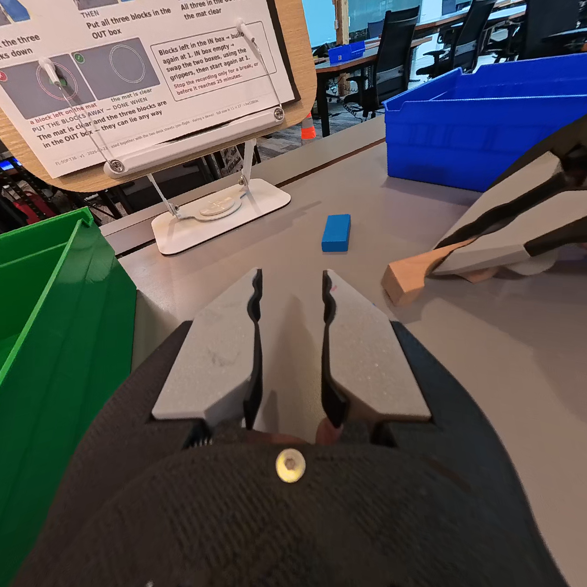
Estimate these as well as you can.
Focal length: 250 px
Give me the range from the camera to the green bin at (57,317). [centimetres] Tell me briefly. Approximately 15.0 cm.
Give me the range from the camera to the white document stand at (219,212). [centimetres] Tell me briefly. Approximately 40.9 cm.
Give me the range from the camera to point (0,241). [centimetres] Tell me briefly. Approximately 23.8 cm.
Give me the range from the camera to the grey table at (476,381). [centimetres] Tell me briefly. Approximately 16.4 cm.
